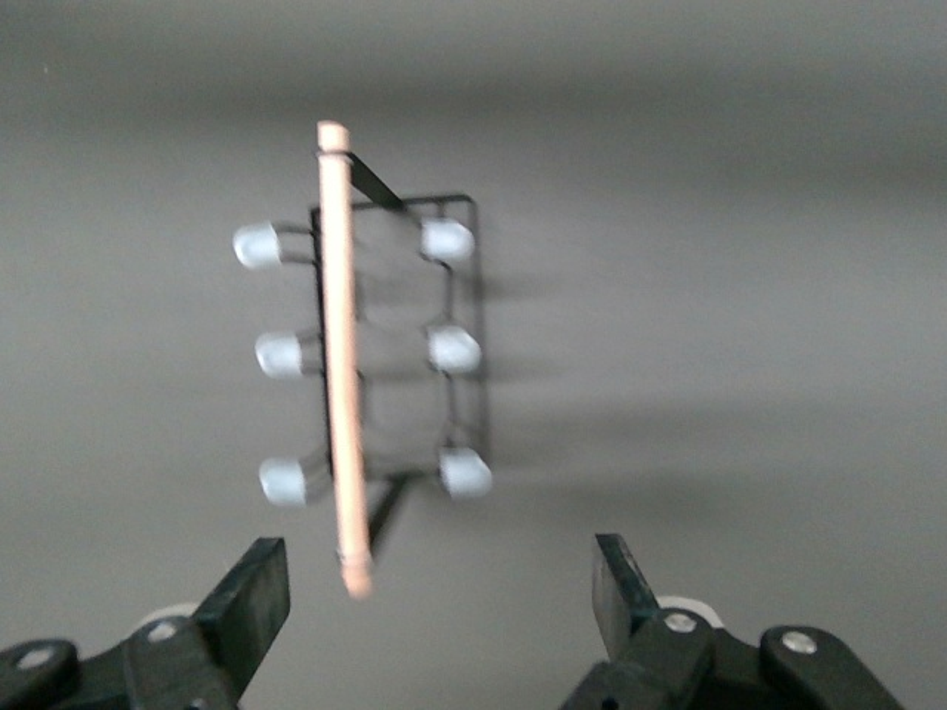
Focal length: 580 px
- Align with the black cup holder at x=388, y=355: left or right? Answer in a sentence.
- Pretty sure it's left.
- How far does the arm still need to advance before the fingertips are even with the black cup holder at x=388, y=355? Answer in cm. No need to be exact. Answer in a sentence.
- The black cup holder at x=388, y=355 is 32 centimetres ahead.
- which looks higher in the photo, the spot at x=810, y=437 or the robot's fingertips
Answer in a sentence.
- In the photo, the spot at x=810, y=437 appears higher than the robot's fingertips.
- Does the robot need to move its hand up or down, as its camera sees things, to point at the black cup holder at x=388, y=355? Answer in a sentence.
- Head up to aim at the black cup holder at x=388, y=355.
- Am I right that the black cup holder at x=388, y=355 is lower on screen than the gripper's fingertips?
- No.
